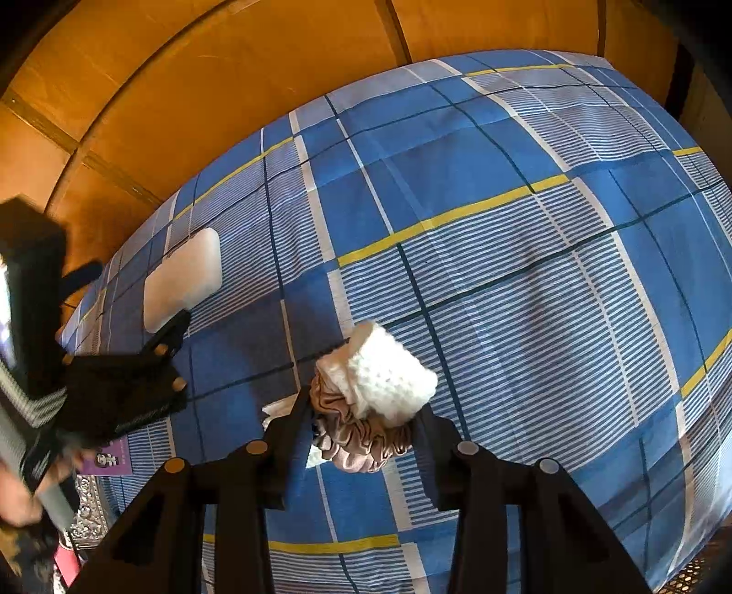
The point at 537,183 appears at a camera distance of 138 mm.
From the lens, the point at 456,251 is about 145 mm away.
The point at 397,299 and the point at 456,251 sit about 42 mm from each other.
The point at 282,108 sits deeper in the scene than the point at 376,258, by 99 mm.
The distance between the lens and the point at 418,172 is 166 mm.
